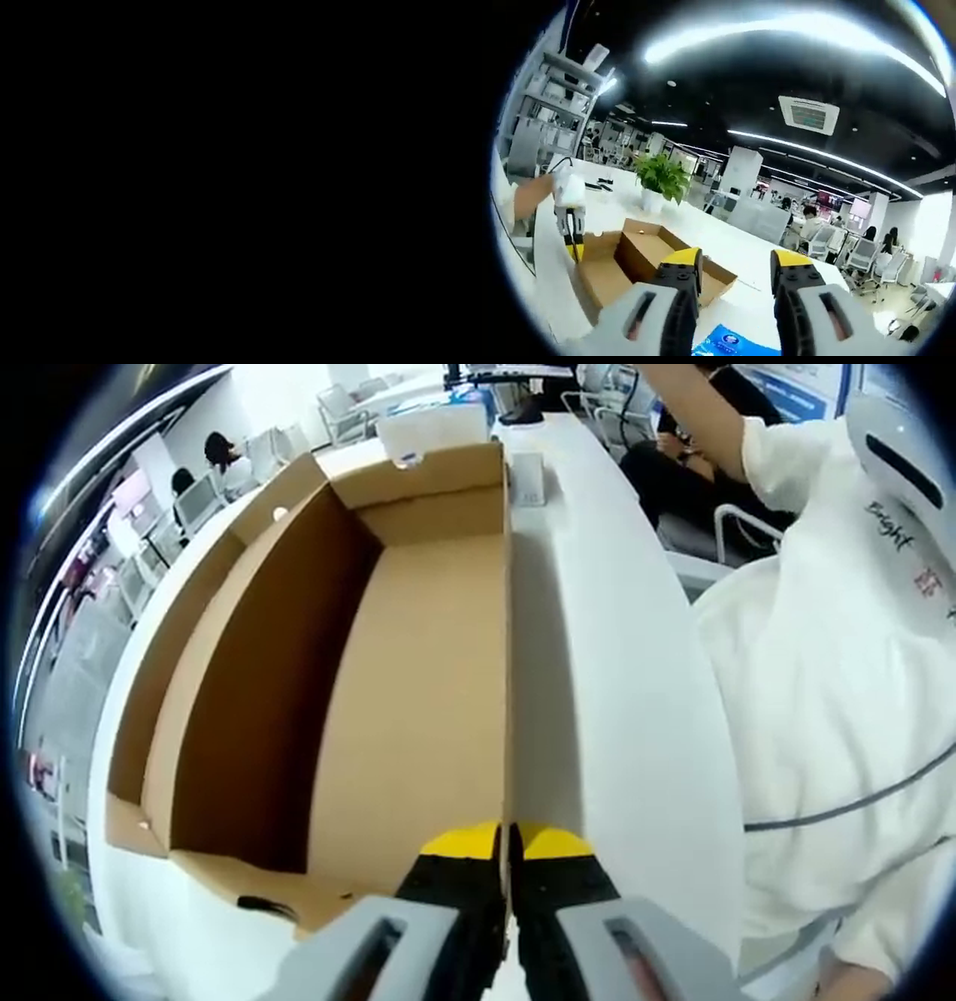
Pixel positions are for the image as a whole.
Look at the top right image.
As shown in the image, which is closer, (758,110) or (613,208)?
(613,208)

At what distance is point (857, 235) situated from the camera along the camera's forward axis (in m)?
2.273

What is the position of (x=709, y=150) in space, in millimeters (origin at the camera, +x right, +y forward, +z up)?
(-721, 5016, 1009)

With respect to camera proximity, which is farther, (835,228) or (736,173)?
(736,173)

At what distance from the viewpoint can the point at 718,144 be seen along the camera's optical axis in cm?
498.1

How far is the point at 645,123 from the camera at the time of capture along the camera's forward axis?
186.18 inches

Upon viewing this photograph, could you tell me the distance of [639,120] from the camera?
182.84 inches

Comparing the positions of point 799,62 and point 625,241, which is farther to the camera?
point 799,62

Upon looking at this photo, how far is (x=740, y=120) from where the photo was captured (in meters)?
3.529

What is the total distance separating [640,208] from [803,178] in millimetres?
4578

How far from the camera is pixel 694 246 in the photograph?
2.027 feet

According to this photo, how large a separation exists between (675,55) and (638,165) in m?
2.269

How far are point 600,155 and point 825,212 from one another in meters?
6.965

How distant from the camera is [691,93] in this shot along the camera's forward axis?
292.6cm

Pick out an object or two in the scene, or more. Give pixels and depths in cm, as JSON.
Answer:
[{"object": "ceiling vent", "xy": [808, 115], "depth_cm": 215.0}]

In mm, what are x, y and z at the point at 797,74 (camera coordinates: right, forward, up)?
(883, 1595, 1413)

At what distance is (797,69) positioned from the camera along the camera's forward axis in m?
1.493

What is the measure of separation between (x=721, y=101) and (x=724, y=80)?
702 millimetres
